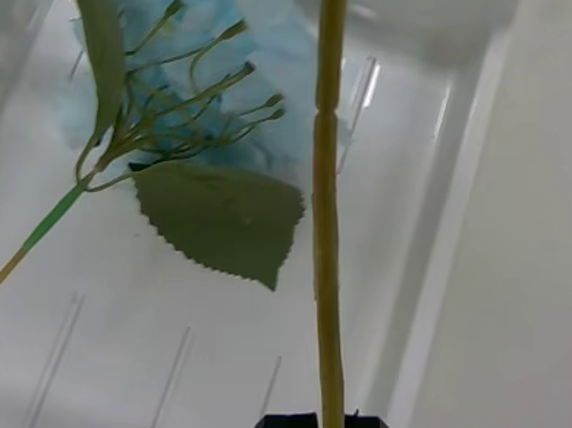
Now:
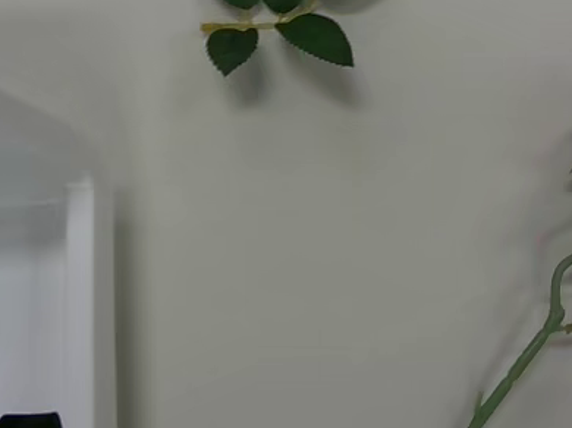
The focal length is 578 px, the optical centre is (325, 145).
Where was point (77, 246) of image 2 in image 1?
[487, 75]
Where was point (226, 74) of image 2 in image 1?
out of view
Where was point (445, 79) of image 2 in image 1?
out of view
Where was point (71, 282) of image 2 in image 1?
[476, 98]
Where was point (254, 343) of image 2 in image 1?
[548, 210]
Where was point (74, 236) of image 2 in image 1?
[486, 67]
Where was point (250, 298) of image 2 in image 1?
[555, 176]
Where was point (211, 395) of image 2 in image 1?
[507, 231]
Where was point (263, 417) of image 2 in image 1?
[538, 264]
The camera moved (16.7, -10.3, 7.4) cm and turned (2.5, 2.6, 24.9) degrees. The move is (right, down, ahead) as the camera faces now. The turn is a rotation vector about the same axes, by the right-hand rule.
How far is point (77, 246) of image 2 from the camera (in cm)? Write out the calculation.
Match in image 1: (487, 75)
Lens distortion: small
With the camera's turn undone = (487, 75) rotated by (-2.5, -2.6, -24.9) degrees = (421, 45)
Disparity in x = 421 - 77 = 344 px
Pixels from centre = 421 - 325 = 96 px
Depth = (focal length * move right - pixels from centre * move ahead) / disparity = (578 * 16.7 - 96 * 7.4) / 344 = (9652.6 - 710.4) / 344 = 8942.2 / 344 = 26.0 cm
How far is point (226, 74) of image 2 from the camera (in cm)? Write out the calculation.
Match in image 1: out of view, so can't triangulate
Depth ~ 30.0 cm
